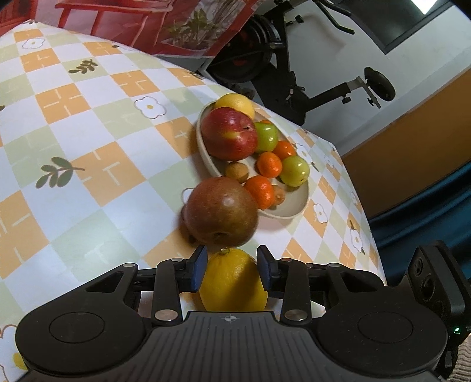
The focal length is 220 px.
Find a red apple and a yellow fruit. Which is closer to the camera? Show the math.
Red apple: at (228, 132), depth ≈ 21.8 cm
Yellow fruit: at (239, 102), depth ≈ 26.4 cm
Comparison: 21.8 < 26.4
Closer to the camera: red apple
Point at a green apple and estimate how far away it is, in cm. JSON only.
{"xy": [295, 173], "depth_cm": 30.3}
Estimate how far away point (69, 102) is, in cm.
17.4
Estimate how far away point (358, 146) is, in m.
0.791
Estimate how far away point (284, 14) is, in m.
0.862
